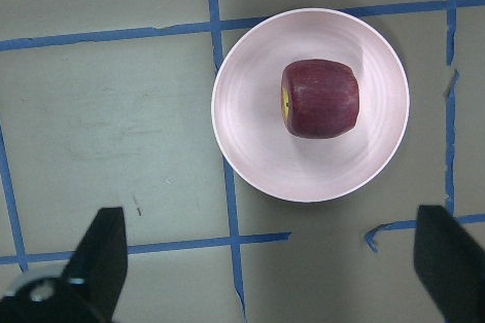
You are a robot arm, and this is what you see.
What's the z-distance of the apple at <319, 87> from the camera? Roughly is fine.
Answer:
424 mm from the camera.
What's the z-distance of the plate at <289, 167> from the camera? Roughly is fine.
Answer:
513 mm from the camera.
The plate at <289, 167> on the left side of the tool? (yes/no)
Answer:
no
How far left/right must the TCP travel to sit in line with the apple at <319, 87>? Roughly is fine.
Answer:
Approximately 57 mm right.
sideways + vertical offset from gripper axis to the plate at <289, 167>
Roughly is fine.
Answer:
You'd move 39 mm right and 104 mm down.
